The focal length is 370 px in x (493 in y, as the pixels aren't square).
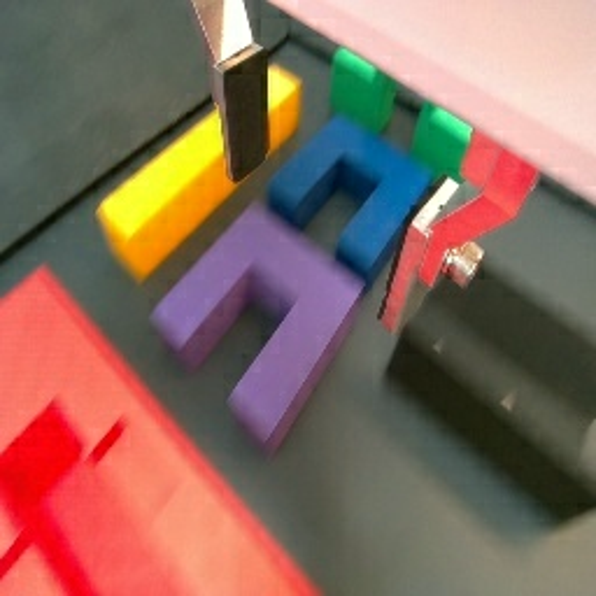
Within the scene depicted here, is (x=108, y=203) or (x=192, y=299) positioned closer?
(x=192, y=299)

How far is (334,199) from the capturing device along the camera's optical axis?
33.2 centimetres

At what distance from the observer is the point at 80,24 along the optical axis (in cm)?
31.1

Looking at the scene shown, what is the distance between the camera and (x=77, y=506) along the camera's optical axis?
0.659 ft

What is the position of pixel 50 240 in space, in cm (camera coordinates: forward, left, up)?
(29.9, 19.9, 3.7)

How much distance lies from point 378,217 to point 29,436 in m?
0.242

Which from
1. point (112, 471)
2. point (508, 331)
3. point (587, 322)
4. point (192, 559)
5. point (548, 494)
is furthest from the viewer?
point (587, 322)

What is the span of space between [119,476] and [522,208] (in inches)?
14.27

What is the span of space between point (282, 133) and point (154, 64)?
5.25 inches

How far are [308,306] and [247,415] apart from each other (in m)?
0.068

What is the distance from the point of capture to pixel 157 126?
0.353 metres

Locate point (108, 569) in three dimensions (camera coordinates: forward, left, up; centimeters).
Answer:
(18.8, 9.5, -10.5)

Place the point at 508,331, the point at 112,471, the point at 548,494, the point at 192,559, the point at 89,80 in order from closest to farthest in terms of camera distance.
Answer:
the point at 192,559 < the point at 112,471 < the point at 548,494 < the point at 508,331 < the point at 89,80

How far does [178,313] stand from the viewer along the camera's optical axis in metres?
0.235

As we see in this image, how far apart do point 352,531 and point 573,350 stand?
0.555 ft

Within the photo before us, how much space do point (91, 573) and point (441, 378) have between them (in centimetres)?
20.8

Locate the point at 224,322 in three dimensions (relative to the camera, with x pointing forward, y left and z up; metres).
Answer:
(0.258, 0.047, -0.012)

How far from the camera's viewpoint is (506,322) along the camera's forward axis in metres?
0.252

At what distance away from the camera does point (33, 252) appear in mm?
293

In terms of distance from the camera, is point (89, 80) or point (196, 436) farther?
point (89, 80)

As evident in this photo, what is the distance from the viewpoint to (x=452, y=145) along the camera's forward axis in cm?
32.1

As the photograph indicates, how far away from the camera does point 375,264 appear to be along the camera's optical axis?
0.271 meters

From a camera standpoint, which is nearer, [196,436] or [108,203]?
[196,436]
